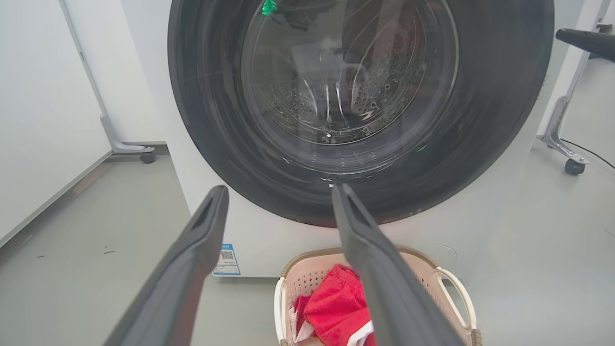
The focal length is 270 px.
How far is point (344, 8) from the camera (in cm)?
33.2
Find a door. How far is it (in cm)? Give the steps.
Location: (499, 91)
Opposite edges: (173, 90), (539, 90)
Size in pixels = 539 - 173 = 366 px
Physical size ≈ 40.8 cm
Distance from the camera = focal length * physical size / size in pixels = 270 * 40.8 / 366 = 30.1 cm
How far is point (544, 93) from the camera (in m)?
0.32
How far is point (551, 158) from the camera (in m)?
0.85
